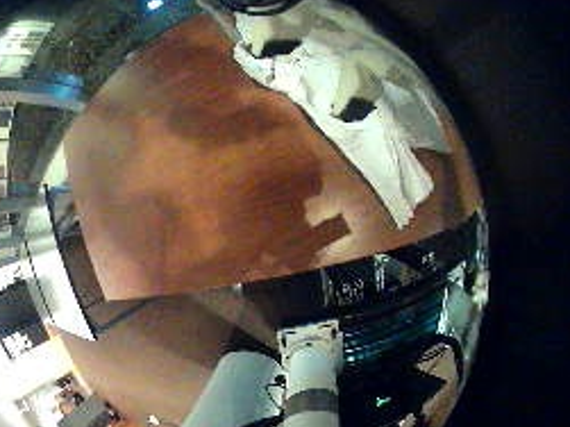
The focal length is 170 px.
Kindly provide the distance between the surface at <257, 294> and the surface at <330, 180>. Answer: Approx. 928 millimetres
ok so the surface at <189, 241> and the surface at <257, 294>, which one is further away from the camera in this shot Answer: The surface at <257, 294>
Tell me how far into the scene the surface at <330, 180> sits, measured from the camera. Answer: Approx. 273 millimetres
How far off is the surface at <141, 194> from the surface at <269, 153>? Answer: Approx. 249 millimetres
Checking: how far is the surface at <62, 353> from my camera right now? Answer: Approx. 719 millimetres
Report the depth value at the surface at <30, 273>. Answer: Approx. 195 millimetres
